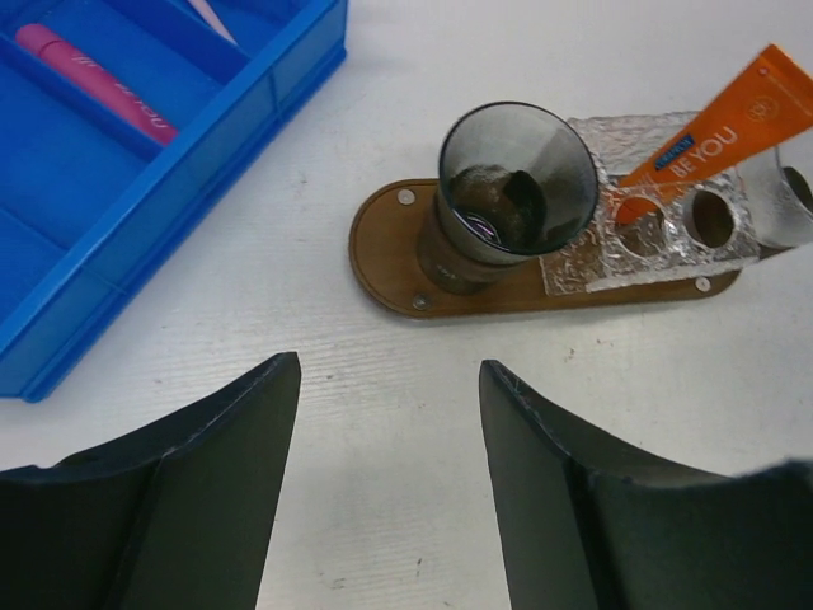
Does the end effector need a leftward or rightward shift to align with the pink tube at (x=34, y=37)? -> Left.
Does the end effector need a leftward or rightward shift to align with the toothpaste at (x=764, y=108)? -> Right.
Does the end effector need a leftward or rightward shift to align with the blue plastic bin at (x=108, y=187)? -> Left.
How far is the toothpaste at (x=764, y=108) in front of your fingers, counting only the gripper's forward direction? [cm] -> 15.6 centimetres.
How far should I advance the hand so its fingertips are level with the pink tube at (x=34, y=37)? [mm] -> 260 millimetres.
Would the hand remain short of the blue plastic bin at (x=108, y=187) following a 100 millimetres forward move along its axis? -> Yes.
